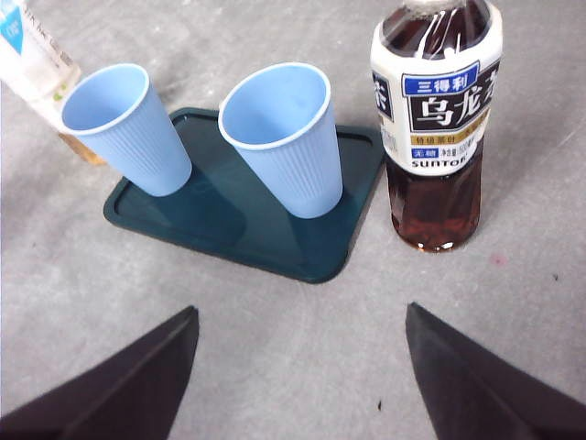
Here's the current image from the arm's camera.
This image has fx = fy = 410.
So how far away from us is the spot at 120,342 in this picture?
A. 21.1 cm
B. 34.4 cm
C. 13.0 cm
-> B.
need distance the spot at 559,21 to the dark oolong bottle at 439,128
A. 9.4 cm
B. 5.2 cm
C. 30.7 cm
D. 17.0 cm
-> C.
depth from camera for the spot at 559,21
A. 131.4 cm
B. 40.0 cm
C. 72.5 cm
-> B.
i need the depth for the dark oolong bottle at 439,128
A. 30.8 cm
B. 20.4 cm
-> B.
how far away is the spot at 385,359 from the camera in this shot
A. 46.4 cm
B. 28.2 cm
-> B.
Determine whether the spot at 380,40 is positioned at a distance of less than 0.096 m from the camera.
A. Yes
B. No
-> B.
